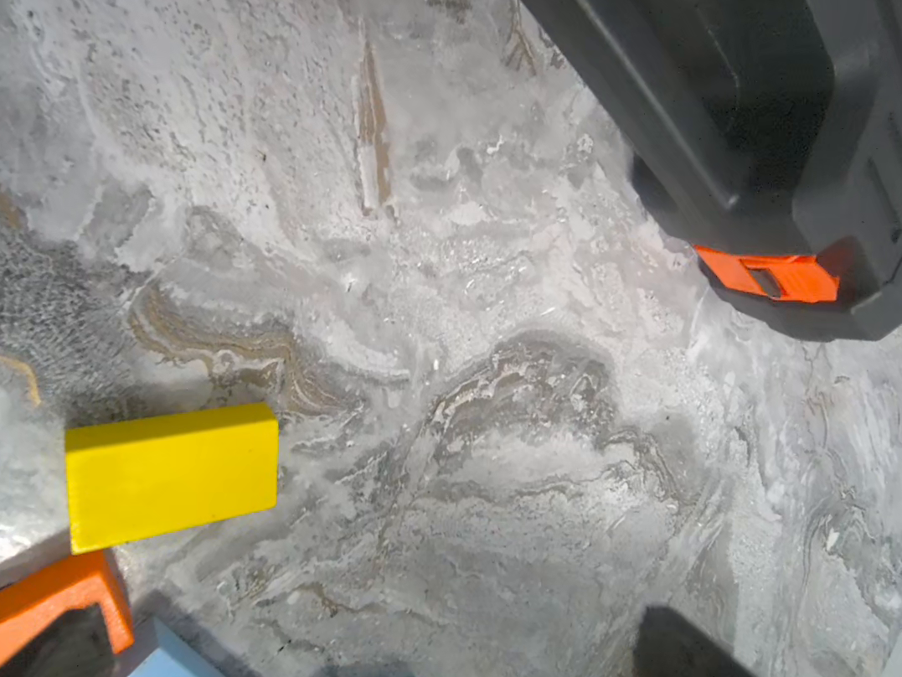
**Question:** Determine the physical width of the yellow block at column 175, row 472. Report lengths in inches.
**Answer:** 1.3

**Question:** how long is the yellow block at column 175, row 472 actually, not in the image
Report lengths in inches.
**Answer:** 2.3

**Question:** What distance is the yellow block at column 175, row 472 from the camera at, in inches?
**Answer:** 6.5

